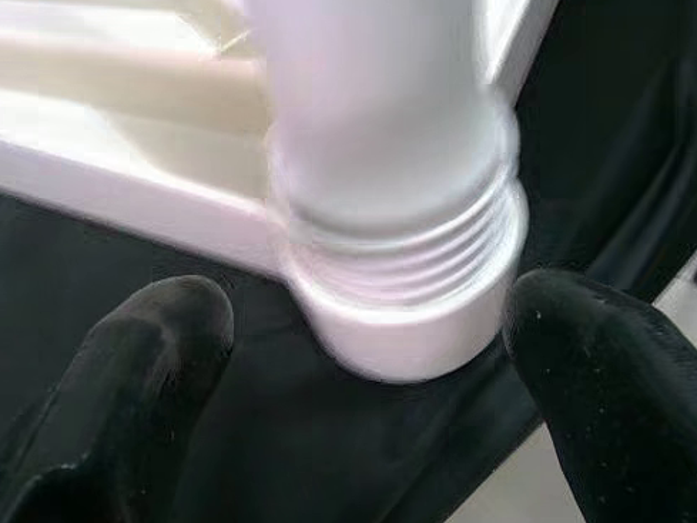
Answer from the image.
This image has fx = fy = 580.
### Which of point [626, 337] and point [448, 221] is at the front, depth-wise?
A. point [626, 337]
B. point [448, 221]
A.

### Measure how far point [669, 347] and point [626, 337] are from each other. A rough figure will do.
5mm

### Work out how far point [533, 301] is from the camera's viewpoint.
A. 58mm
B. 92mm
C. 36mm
B.

